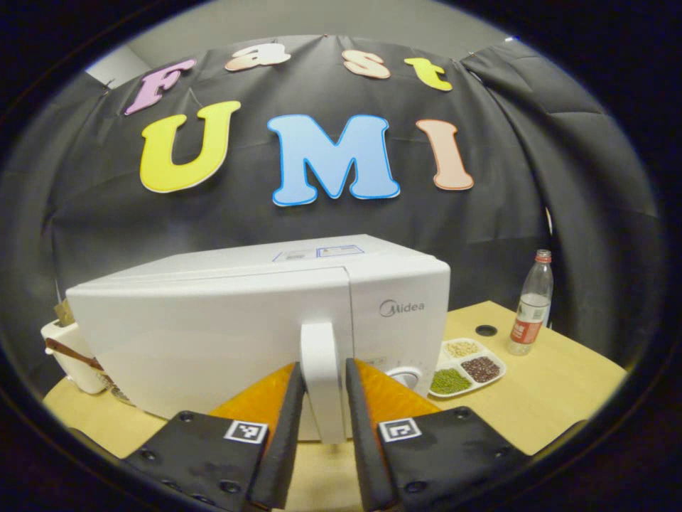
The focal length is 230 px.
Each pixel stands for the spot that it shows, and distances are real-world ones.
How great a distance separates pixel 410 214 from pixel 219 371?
63.2 cm

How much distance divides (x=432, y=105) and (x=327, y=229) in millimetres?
673

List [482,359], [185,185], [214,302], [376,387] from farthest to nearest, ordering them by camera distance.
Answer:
[185,185]
[482,359]
[214,302]
[376,387]

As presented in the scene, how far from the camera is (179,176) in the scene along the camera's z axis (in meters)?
0.49

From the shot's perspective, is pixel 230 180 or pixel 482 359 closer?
pixel 482 359

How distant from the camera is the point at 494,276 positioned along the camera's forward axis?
2.224ft

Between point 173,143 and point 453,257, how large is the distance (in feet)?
3.19

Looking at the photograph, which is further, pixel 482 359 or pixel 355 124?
pixel 355 124

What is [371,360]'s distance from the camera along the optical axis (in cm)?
16.4

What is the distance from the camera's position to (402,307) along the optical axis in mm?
162

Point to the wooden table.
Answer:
[551,397]

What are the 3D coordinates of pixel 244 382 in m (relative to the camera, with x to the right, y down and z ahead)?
(-0.081, 0.122, 0.152)

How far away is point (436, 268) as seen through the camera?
0.532 feet

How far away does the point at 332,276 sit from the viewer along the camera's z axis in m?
0.16

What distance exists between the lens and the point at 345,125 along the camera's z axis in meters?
0.58

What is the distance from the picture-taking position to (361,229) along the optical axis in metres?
0.63

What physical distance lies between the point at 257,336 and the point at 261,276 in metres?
0.05

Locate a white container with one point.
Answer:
(85, 375)

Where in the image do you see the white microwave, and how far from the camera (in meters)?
(210, 334), 0.146 meters

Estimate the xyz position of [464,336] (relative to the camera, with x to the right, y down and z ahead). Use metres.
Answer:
(0.293, 0.210, 0.443)

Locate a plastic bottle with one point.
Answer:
(531, 306)
